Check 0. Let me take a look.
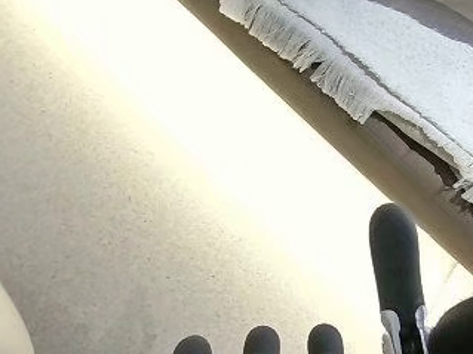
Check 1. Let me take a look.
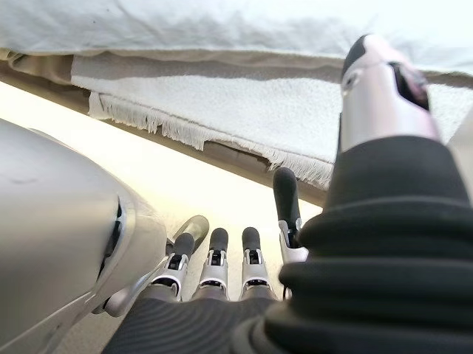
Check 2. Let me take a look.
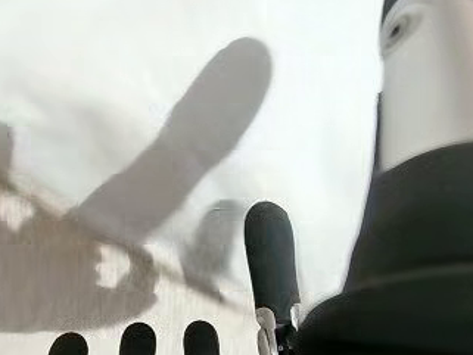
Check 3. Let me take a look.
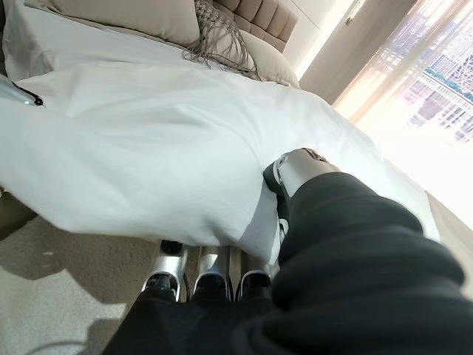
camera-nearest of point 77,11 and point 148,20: Point 77,11
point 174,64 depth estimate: 32 inches
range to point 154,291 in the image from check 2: 7 inches
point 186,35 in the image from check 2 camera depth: 5 inches
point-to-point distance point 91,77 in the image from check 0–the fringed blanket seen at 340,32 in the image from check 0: 13 inches
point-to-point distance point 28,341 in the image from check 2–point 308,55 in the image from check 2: 6 inches
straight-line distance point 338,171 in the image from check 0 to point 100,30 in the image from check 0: 15 inches
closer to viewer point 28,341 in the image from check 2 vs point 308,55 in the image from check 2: Point 308,55 in the image from check 2
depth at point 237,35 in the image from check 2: 5 inches
